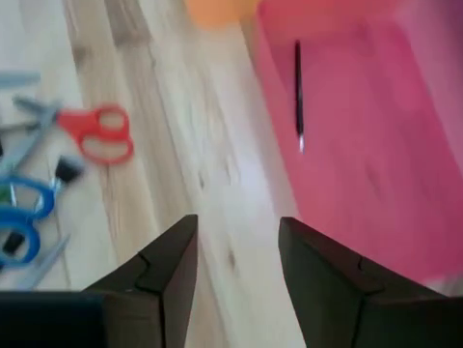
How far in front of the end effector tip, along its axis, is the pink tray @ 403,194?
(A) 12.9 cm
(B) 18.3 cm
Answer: (B) 18.3 cm
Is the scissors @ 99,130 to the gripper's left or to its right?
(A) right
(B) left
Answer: (B) left
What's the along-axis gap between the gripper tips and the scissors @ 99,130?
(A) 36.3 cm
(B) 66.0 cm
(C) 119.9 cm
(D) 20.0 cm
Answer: (D) 20.0 cm
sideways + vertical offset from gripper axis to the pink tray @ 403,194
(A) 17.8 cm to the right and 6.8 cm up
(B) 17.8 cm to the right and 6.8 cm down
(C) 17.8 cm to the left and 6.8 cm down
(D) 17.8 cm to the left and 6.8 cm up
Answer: (B) 17.8 cm to the right and 6.8 cm down
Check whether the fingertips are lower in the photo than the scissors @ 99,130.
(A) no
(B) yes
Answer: (B) yes
